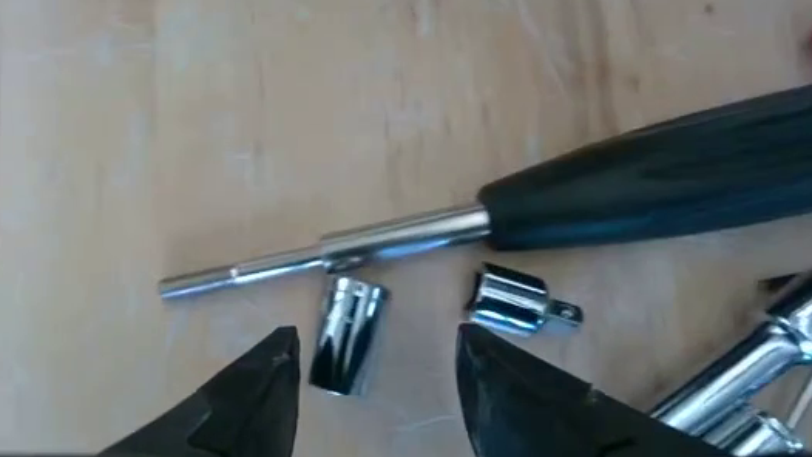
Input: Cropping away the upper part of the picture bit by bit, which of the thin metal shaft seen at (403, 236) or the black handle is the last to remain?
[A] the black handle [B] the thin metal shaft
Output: B
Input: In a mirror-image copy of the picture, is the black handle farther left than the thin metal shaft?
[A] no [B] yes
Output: B
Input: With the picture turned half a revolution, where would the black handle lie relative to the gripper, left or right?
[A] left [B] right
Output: A
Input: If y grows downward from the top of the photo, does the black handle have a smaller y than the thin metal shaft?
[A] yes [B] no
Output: A
